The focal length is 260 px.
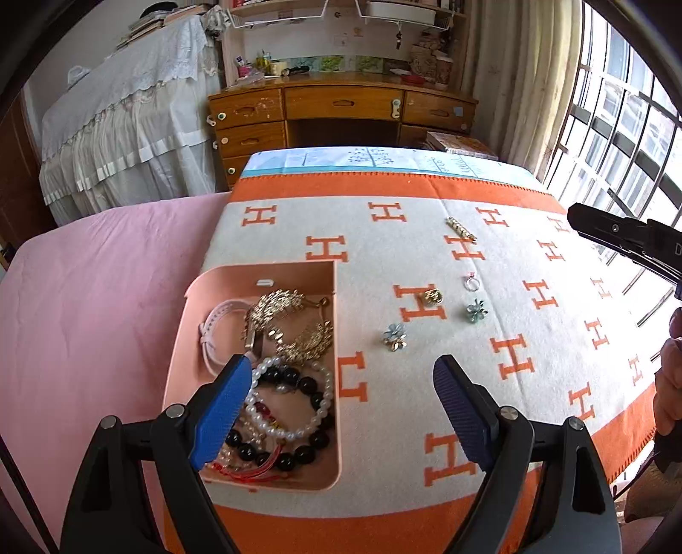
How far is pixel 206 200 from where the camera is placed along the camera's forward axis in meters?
0.583

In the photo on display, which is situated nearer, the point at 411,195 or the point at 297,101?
the point at 411,195

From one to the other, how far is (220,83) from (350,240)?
4.416 feet

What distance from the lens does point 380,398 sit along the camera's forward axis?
19.8 centimetres

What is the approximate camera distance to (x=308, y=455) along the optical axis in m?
0.160

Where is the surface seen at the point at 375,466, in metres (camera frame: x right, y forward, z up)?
(0.027, 0.164, -0.134)

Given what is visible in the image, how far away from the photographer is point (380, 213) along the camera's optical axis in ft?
1.123

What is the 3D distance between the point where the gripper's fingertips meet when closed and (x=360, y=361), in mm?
94

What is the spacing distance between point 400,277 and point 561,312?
221 millimetres

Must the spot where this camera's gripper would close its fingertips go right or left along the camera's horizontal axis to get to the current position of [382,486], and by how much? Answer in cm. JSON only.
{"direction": "right", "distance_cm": 3.2}

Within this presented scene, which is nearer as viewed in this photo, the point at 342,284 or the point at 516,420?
the point at 516,420

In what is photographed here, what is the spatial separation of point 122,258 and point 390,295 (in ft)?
2.036

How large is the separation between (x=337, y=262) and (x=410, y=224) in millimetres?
118

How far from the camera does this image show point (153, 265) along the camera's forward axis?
0.459 metres

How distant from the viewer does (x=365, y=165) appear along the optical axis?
0.433m

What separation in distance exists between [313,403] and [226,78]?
1.489m

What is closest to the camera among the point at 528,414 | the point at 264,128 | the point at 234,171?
the point at 528,414

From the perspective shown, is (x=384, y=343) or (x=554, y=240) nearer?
(x=384, y=343)

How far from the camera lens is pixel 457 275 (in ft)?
0.904

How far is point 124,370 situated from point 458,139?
1.207 meters

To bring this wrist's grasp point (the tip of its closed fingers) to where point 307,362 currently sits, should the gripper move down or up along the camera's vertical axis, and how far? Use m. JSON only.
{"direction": "down", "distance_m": 0.025}

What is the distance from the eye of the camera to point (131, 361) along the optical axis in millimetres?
330

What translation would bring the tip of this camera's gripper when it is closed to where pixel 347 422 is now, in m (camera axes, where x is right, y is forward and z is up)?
(0.006, 0.056, -0.070)

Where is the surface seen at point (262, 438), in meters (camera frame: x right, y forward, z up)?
(-0.059, 0.171, -0.114)

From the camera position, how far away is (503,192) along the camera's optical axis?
15.79 inches

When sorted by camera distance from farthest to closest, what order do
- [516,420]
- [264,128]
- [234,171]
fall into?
[234,171] > [264,128] > [516,420]

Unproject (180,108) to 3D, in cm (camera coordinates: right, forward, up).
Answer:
(-70.3, 78.8, 79.7)
